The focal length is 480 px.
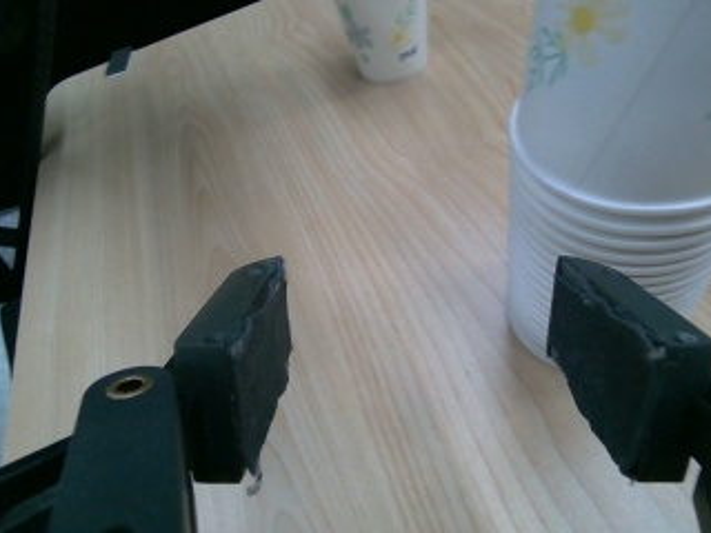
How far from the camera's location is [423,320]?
23.0 centimetres

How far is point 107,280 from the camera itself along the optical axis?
0.302 m

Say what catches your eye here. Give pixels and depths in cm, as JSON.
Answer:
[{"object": "single flowered cup", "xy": [383, 38], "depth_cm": 32.9}]

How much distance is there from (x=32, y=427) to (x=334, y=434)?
159 millimetres

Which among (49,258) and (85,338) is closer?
(85,338)

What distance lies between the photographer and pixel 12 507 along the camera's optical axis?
6.6 cm

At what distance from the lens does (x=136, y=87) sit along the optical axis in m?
0.447

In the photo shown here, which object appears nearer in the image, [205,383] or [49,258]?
[205,383]

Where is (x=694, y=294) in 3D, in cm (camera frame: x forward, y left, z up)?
(15.0, -11.0, -0.9)

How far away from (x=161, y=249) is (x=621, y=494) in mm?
273

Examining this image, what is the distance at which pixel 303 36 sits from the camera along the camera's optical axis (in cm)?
43.2

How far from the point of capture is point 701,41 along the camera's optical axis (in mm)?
89

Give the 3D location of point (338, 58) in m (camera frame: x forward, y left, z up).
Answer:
(0.396, 0.013, 0.170)

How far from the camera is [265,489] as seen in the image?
0.200m

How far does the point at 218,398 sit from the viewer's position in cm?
7.1

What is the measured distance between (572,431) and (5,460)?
26.2 cm

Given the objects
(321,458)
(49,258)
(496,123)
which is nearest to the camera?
(321,458)

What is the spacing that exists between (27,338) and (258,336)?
0.273m
